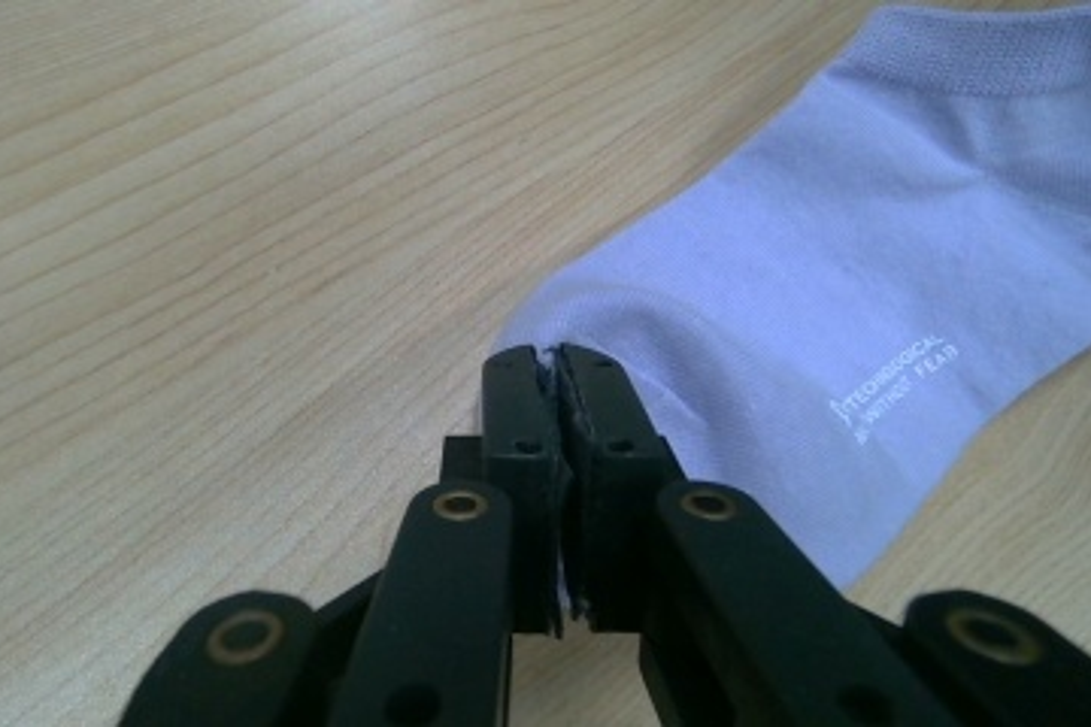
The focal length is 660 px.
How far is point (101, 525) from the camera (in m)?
0.117
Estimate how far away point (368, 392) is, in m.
0.135
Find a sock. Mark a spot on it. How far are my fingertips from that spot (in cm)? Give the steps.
Where the fingertips would meet: pixel (535, 407), depth ~ 11.4 cm
Sock: pixel (834, 307), depth ~ 14.9 cm
Ahead = object depth - fingertip depth = 14.9 - 11.4 = 3.5 cm
Right of the fingertips ~ 7.2 cm
Down from the fingertips ~ -2.0 cm
Straight-line distance = sqrt(ahead**2 + right**2 + down**2) = sqrt(3.5**2 + 7.2**2 + (-2.0)**2) = 8.3 cm
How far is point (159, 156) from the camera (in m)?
0.153
